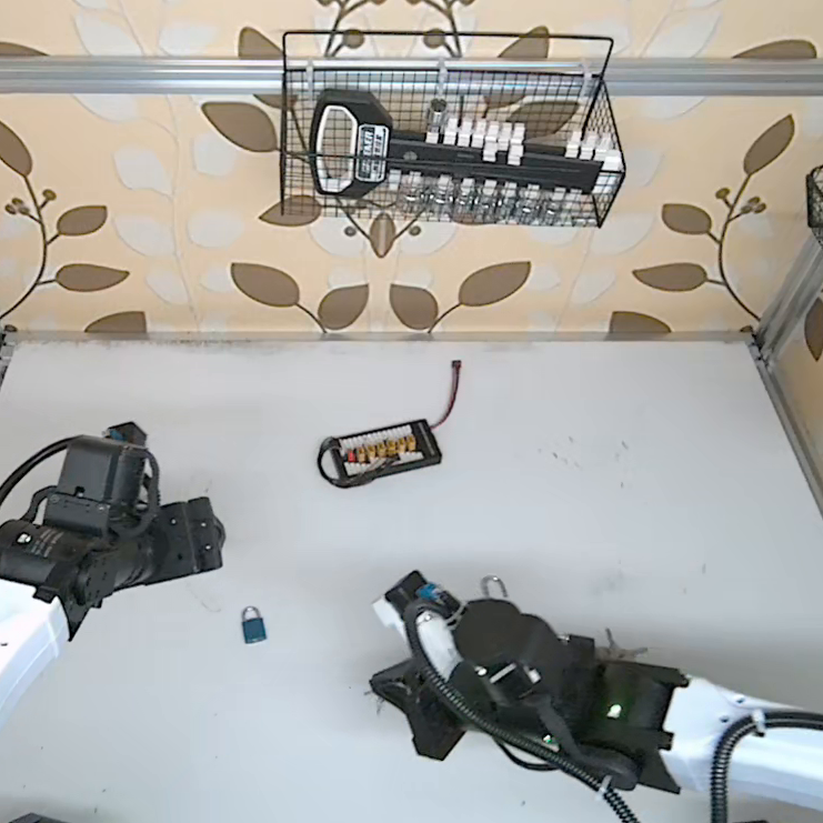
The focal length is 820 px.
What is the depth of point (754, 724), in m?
0.52
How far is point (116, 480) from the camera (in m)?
0.63
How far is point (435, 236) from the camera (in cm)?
113.9
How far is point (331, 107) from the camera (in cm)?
82.6
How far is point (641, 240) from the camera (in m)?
1.14
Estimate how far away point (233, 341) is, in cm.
123.9
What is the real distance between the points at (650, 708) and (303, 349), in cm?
77.0
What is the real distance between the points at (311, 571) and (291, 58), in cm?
57.4
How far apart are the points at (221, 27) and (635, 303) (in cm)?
71.0
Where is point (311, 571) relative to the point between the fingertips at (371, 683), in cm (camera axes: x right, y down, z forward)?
-5.6, -11.2, -2.7
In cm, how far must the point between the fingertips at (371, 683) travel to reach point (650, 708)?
28.1
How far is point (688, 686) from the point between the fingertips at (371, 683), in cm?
30.3
